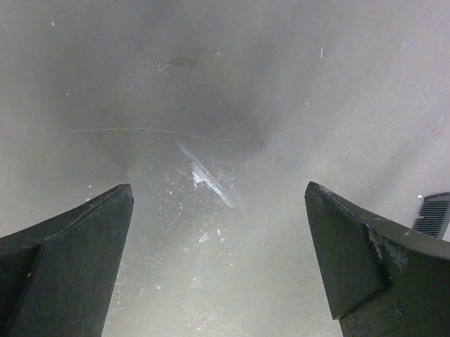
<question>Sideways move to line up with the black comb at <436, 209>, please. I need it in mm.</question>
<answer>174 millimeters right, more or less.</answer>
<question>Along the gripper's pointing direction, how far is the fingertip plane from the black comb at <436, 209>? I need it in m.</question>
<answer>Around 0.04 meters to go.</answer>
